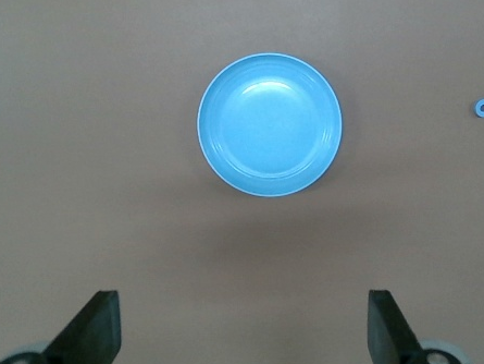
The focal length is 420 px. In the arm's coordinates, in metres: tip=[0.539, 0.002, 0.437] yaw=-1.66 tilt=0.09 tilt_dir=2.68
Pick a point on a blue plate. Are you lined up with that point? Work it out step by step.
Blue plate: pixel (270, 113)
Where the gripper would land: (275, 130)
Offset right in the image ≈ -0.007 m
Offset up in the image ≈ 0.023 m
Image right, in the arm's axes = (cos(yaw), sin(yaw)) = (cos(-1.66), sin(-1.66)) = (-0.089, -0.996)
Image up, in the arm's axes = (-sin(yaw), cos(yaw)) = (0.996, -0.089)
Move = offset right × image right + offset up × image up = -0.007 × (-0.089, -0.996) + 0.023 × (0.996, -0.089) = (0.024, 0.005) m
New position = tip + move = (0.539, 0.002) + (0.024, 0.005) = (0.563, 0.007) m
Distance to move = √(0.024² + 0.005²) = 0.025 m
Lined up (within 0.02 m)? 0.025 ≥ 0.02, so no
